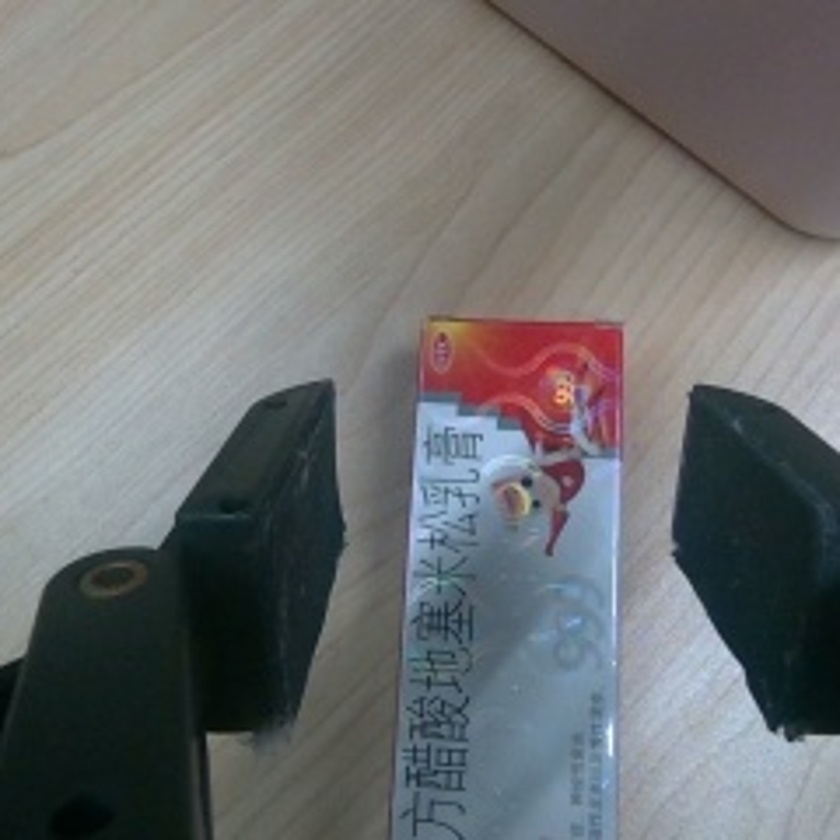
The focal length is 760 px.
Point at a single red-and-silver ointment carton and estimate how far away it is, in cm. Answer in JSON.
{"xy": [516, 593], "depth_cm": 13.6}
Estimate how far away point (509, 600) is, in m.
0.136
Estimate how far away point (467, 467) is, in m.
0.142
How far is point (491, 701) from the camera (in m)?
0.132
